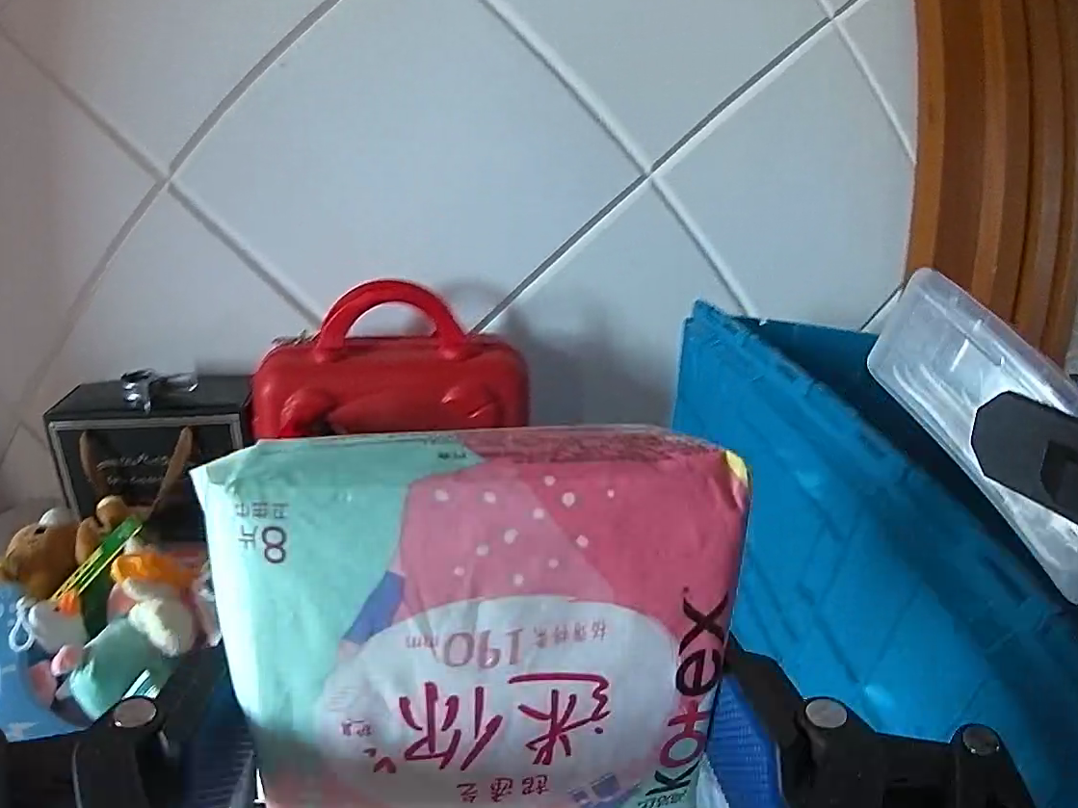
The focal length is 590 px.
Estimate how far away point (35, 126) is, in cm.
52.9
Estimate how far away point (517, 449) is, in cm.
9.0
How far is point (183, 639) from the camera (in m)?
0.387
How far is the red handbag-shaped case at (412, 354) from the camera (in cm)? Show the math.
Actual size ≈ 26.6 cm
Edges: (262, 362), (515, 350)
Apparent size = √((515 − 262)² + (362 − 350)²) = 253 px
Depth = focal length × actual size ÷ apparent size = 590 × 26.6 ÷ 253 = 62.0 cm
